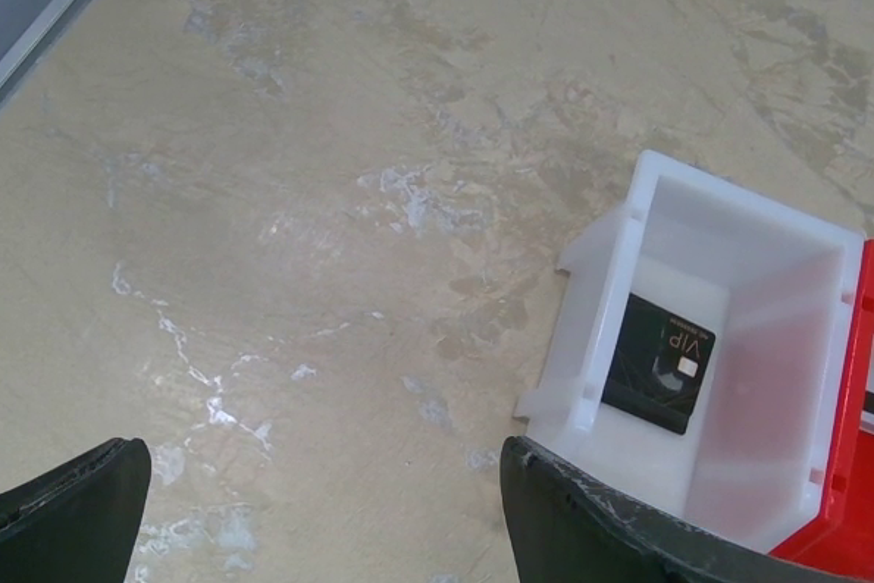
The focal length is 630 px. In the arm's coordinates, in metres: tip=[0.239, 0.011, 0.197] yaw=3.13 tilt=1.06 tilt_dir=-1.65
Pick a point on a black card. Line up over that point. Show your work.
Black card: pixel (658, 367)
Where the gripper would land: (292, 473)
Error right in the image ≈ 0.205 m
Error up in the image ≈ 0.060 m
Image right, in the arm's axes = (cos(yaw), sin(yaw)) = (cos(3.13), sin(3.13)) = (-1.000, 0.012)
Image up, in the arm's axes = (-sin(yaw), cos(yaw)) = (-0.012, -1.000)
Move = error right × image right + error up × image up = 0.205 × (-1.000, 0.012) + 0.060 × (-0.012, -1.000) = (-0.206, -0.058) m
New position = tip + move = (0.239, 0.011) + (-0.206, -0.058) = (0.033, -0.047) m
Length of the move = √((-0.206)² + (-0.058)²) = 0.214 m
Already lined up (within 0.02 m)? 0.214 ≥ 0.02, so no
